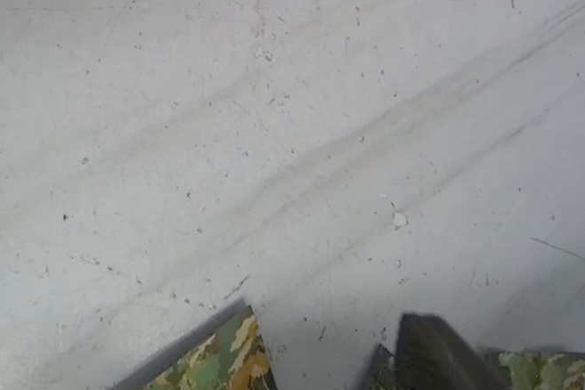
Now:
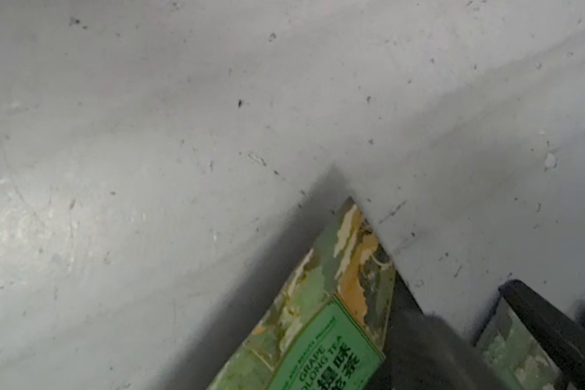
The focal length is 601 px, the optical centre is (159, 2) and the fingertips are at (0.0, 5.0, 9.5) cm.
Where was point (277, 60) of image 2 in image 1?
[92, 177]
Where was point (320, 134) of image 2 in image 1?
[146, 231]
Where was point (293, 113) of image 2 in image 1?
[117, 217]
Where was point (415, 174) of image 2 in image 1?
[252, 252]
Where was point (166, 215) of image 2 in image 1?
[13, 317]
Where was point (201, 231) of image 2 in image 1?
[47, 326]
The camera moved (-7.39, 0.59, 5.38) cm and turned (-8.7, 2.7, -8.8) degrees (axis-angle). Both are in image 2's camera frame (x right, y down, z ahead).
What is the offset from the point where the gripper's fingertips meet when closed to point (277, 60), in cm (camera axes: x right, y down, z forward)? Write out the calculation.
In image 1: (92, 177)
Lens distortion: small
Without the rotation = (92, 177) rotated by (8.7, -2.7, 8.8) degrees = (47, 69)
Disparity in x = 47 - 277 = -230 px
Pixels from centre = 47 - 159 = -112 px
Depth = (focal length · move right - pixels from centre · move ahead) / disparity = (601 · (-7.39) - (-112) · 5.38) / (-230) = (-4441.39 - (-602.56)) / (-230) = -3838.83 / (-230) = 16.7 cm
Right of the camera = (x - centre x) · depth / focal length = (277 - 159) · 16.7 / 601 = 3.3 cm
Down from the camera = (y - centre y) · depth / focal length = (60 - 2) · 16.7 / 601 = 1.6 cm
From the fingertips = (right, down, depth) - fingertips = (3.3, 1.6, 16.7) - (0.0, 5.0, 9.5) = (3.3, -3.4, 7.2) cm
Between the fingers? no
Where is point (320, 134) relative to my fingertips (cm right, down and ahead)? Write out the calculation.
In image 1: (146, 231)
Lens distortion: small
Without the rotation = (146, 231) rotated by (8.7, -2.7, 8.8) degrees = (92, 126)
Disparity in x = 92 - 320 = -228 px
Pixels from centre = 92 - 159 = -67 px
Depth = (focal length · move right - pixels from centre · move ahead) / disparity = (601 · (-7.39) - (-67) · 5.38) / (-228) = (-4441.39 - (-360.46)) / (-228) = -4080.93 / (-228) = 17.9 cm
Right of the camera ≈ 4.8 cm
Down from the camera ≈ 3.7 cm
From the fingertips = (right, down, depth) - fingertips = (4.8, 3.7, 17.9) - (0.0, 5.0, 9.5) = (4.8, -1.3, 8.4) cm
Between the fingers? no
